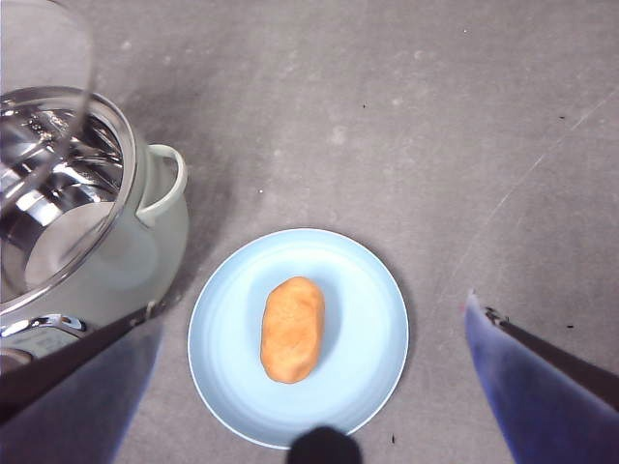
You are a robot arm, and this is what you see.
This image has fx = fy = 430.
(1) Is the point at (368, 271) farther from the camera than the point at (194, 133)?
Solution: no
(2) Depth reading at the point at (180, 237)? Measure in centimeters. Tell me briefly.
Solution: It's 42.8 cm away.
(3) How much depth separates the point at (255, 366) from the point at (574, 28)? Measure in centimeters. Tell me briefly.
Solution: 16.1 cm.
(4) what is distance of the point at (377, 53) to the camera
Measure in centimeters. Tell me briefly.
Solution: I'd estimate 58.1 cm.
